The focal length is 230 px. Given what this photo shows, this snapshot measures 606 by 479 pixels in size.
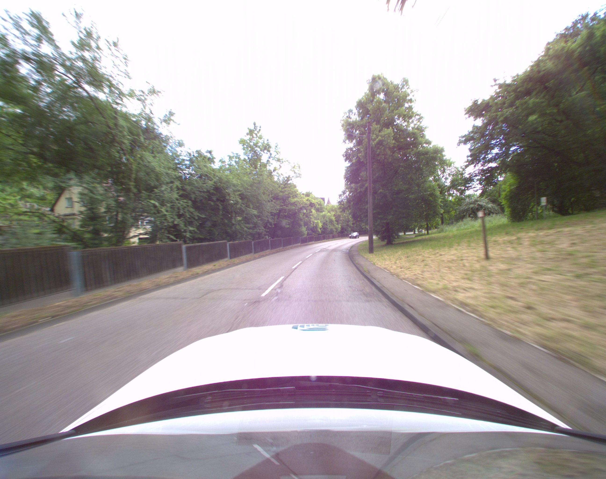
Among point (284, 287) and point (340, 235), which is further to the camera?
point (340, 235)

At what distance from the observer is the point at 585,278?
183 inches

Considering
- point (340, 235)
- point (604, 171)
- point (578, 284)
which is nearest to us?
point (578, 284)

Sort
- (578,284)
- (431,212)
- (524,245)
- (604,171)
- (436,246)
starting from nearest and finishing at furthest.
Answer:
(578,284)
(524,245)
(436,246)
(604,171)
(431,212)

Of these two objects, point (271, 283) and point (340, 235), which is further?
point (340, 235)

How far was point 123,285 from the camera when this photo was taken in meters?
6.27

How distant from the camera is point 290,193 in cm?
2472

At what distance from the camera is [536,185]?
20.1 m

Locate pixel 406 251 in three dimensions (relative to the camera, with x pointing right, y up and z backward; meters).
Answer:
(5.93, -0.76, -13.53)

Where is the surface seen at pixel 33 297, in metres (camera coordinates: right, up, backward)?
(-5.22, -1.12, -4.33)

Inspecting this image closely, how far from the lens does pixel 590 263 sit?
16.9 ft

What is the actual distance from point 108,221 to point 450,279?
18.1 meters

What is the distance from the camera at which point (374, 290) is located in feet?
21.5

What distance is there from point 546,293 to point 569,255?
289 centimetres

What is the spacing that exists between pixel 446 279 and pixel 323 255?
13.1 metres

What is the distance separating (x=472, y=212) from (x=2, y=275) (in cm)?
5107

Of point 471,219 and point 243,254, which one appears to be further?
point 471,219

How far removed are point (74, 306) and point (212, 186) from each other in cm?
1237

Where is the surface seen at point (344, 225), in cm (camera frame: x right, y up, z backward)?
(1077, 367, -6602)

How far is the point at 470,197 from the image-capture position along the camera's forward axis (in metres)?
46.9

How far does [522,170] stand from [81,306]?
100 feet

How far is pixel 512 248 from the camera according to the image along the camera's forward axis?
820 centimetres

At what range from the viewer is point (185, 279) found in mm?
8217
